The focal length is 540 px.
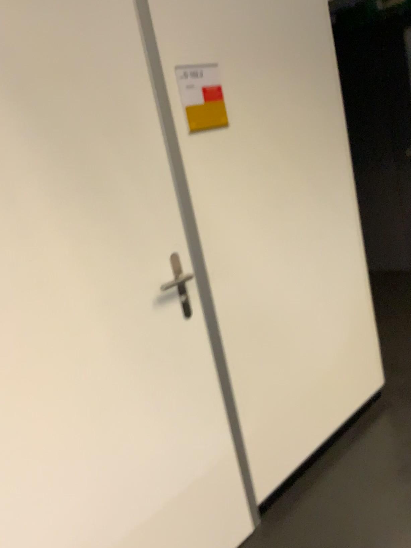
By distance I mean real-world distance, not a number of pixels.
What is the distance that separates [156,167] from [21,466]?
965mm

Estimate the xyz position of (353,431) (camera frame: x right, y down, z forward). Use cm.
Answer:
(71, 76, 259)

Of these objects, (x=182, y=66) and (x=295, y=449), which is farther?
(x=295, y=449)

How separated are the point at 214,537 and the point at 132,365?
751 mm

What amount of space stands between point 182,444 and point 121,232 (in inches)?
29.3

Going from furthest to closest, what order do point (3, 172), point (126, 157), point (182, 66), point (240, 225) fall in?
point (240, 225) > point (182, 66) > point (126, 157) > point (3, 172)

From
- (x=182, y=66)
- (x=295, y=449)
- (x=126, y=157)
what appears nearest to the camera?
(x=126, y=157)

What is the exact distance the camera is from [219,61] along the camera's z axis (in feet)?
6.45

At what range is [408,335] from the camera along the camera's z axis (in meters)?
3.52

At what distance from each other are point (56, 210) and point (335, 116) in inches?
60.6

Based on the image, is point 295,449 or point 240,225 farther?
point 295,449

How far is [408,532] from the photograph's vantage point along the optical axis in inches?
75.0

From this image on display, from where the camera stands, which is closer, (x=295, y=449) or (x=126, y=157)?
(x=126, y=157)

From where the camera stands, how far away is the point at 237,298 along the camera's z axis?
204cm

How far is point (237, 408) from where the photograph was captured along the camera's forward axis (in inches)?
80.2

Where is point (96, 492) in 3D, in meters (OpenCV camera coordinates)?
(-0.32, 0.64, 1.60)

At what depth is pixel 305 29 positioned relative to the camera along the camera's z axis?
234 cm

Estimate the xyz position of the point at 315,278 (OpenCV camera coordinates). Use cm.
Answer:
(49, 2, 241)

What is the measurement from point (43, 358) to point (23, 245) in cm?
31

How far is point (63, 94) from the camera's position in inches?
59.9

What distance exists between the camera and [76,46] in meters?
1.55

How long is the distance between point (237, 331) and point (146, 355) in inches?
17.0

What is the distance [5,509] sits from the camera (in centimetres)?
141
